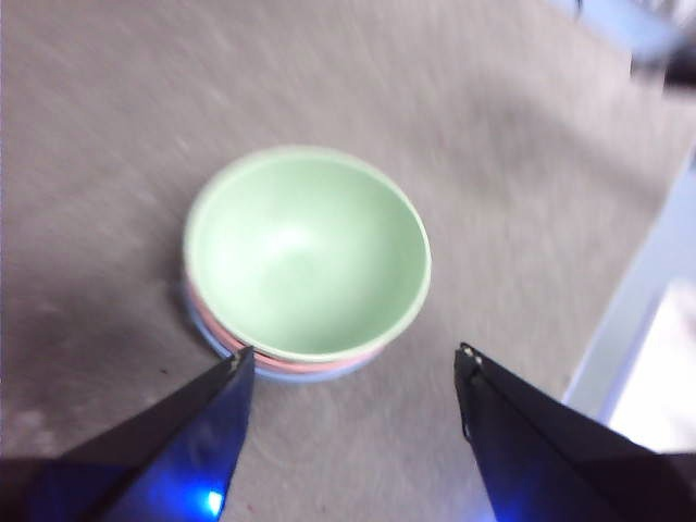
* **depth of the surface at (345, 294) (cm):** 37
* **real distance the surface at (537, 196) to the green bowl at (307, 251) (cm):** 29
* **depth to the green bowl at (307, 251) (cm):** 40
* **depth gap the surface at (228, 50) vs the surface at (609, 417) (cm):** 11
